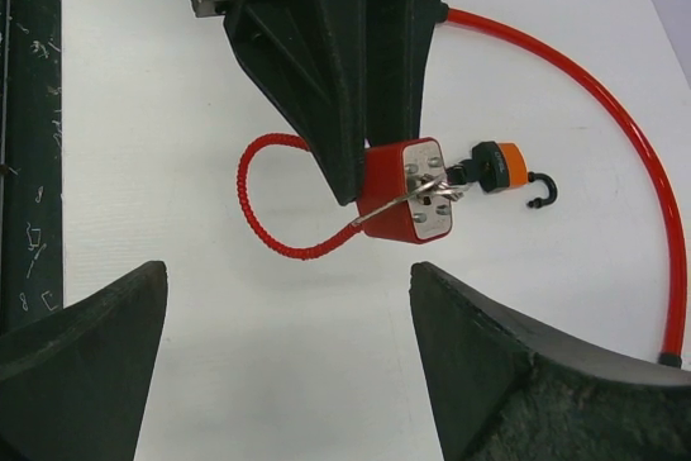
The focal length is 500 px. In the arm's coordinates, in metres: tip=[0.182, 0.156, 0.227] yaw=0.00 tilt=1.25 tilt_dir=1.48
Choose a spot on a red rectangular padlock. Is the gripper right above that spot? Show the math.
Red rectangular padlock: pixel (396, 169)
Spot straight below the gripper: (209, 349)
Gap right in the image ≈ 0.033 m
Gap up in the image ≈ 0.034 m
Image right, in the arm's axes = (cos(yaw), sin(yaw)) = (cos(0.00), sin(0.00)) = (1.000, 0.000)
Image up, in the arm's axes = (-sin(yaw), cos(yaw)) = (0.000, 1.000)
Move = gap right × image right + gap up × image up = 0.033 × (1.000, 0.000) + 0.034 × (0.000, 1.000) = (0.033, 0.034) m
Goal = tip + move = (0.182, 0.156) + (0.033, 0.034) = (0.215, 0.190) m
Distance to move = √(0.033² + 0.034²) = 0.047 m
Lined up (within 0.02 m)? 0.047 ≥ 0.02, so no
